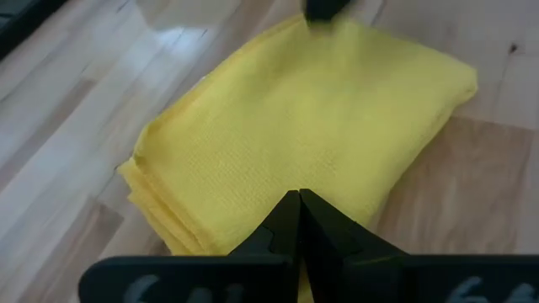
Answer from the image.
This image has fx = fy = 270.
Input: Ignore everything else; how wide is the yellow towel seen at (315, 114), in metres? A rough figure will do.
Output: Around 0.15 meters.
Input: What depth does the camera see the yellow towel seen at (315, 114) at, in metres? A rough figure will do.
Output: Around 0.13 meters.
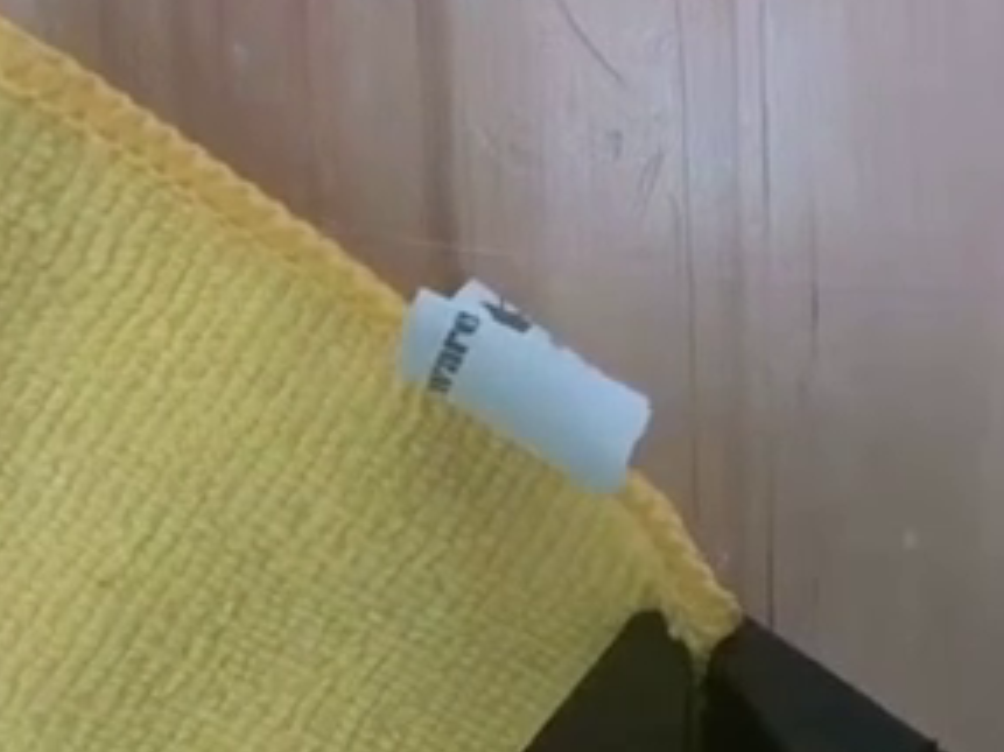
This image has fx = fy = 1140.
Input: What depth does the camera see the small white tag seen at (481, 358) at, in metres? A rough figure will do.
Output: Around 0.10 meters.
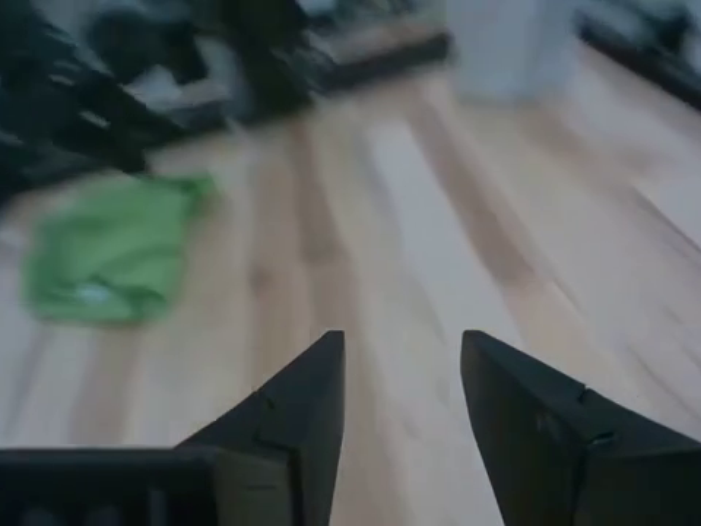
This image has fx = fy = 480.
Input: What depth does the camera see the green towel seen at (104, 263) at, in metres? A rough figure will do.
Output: Around 0.40 meters.
